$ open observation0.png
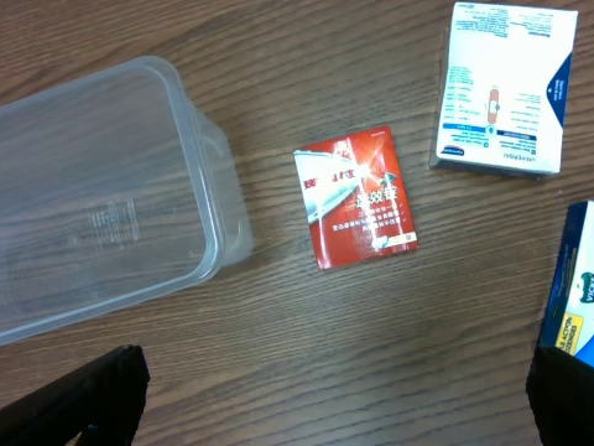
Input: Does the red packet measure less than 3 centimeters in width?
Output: no
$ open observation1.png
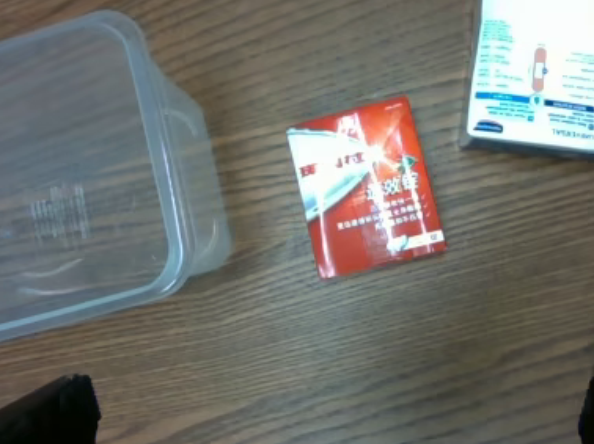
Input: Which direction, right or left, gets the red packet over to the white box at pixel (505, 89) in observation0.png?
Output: right
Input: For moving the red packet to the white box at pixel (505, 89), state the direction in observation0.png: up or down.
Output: up
